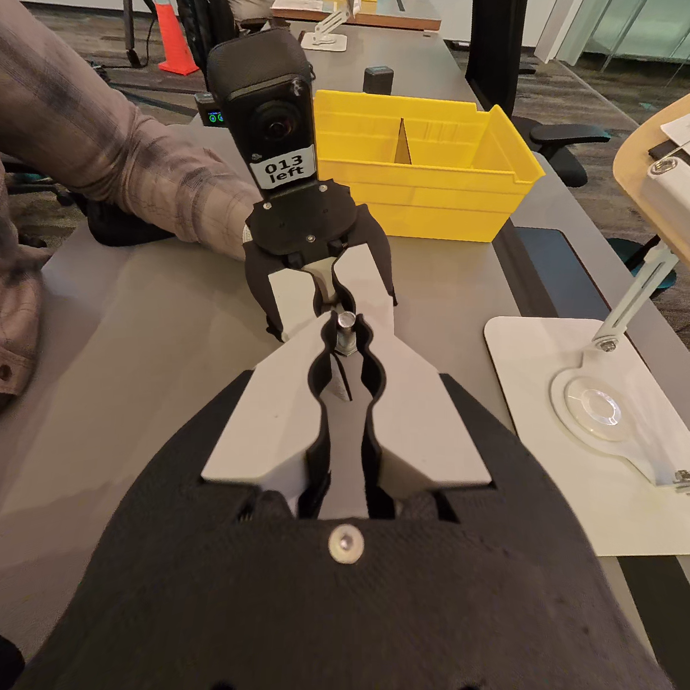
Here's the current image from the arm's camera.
From where the picture was taken, the spot at pixel (436, 464) is about 2.6 in away.
Seen from the camera, of the spot at pixel (151, 419) and the spot at pixel (398, 79) the further one is the spot at pixel (398, 79).
The spot at pixel (349, 20) and the spot at pixel (128, 55) differ in depth, and the closer of them is the spot at pixel (349, 20).
The spot at pixel (510, 254) lies at roughly 16.1 in from the camera.
The camera is separated from the spot at pixel (295, 153) by 6.7 in.
